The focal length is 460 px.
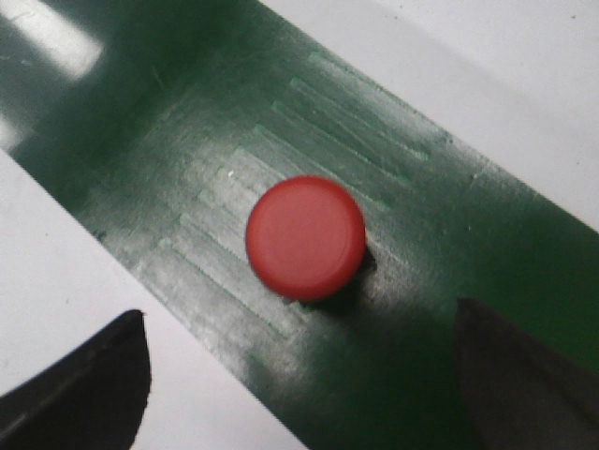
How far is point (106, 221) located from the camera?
0.232 metres

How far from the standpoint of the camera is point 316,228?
142 millimetres

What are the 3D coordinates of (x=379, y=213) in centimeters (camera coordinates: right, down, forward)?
(3.8, 0.0, 21.1)

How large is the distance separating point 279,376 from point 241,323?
28 millimetres

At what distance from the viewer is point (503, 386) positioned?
0.092 meters

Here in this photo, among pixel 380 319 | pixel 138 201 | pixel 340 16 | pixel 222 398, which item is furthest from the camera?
pixel 340 16

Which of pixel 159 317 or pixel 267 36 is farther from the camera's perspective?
pixel 159 317

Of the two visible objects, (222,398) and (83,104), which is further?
(222,398)

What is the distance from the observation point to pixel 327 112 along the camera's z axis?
22.5 cm

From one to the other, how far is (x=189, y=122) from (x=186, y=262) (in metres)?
0.071

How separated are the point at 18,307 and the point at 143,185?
0.149m

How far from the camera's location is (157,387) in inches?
11.14

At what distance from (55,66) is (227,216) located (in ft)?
0.434

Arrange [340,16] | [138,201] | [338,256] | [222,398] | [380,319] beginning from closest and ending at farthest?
[338,256] → [380,319] → [138,201] → [222,398] → [340,16]

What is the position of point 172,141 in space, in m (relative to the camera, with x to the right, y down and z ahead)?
(-0.063, -0.037, 0.235)

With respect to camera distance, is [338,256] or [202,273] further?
[202,273]

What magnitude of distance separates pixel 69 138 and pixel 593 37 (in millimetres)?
311

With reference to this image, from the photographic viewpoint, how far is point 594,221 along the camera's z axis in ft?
0.858

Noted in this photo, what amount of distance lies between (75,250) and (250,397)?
5.92 inches

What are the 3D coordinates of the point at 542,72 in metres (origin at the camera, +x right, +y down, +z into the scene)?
(0.150, -0.086, 0.284)

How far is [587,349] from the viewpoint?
18.7 cm

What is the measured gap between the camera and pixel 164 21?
250 millimetres

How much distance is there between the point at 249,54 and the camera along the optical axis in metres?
0.238
